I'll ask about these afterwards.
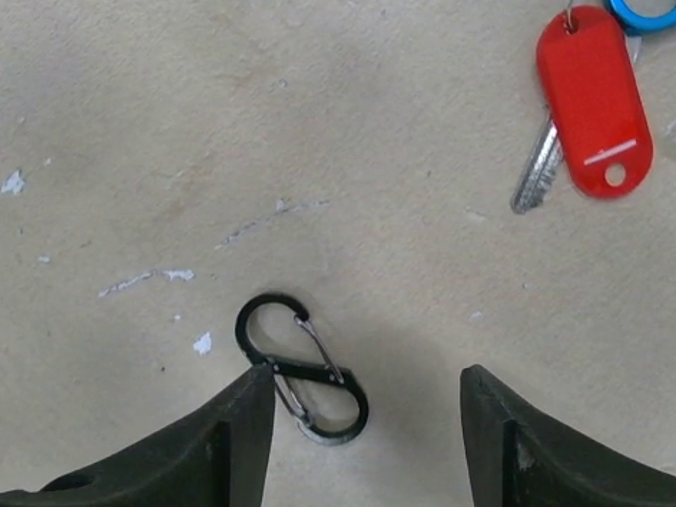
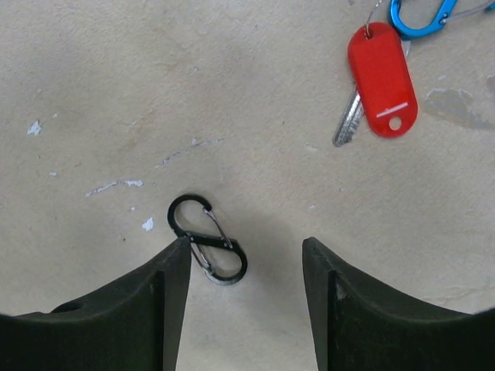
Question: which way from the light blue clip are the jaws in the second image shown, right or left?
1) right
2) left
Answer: 2

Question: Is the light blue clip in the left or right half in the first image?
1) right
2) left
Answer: 1

